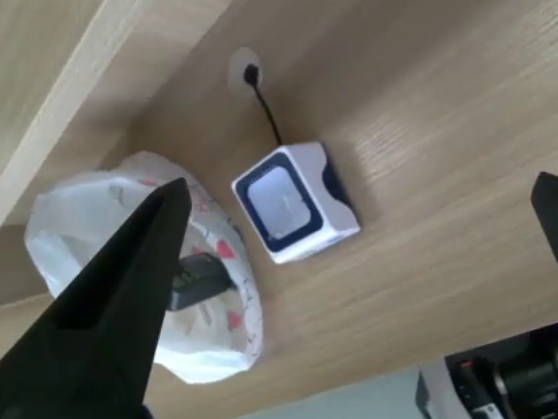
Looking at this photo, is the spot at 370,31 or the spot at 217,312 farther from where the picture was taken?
The spot at 217,312 lies farther out.
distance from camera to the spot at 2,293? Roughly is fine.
The spot at 2,293 sits about 788 millimetres away.
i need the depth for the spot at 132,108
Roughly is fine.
Around 646 millimetres.
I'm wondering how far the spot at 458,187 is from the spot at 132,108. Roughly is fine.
Estimated: 468 millimetres.
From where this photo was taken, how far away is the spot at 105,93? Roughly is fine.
590 millimetres from the camera.
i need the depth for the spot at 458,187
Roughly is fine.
Around 395 millimetres.
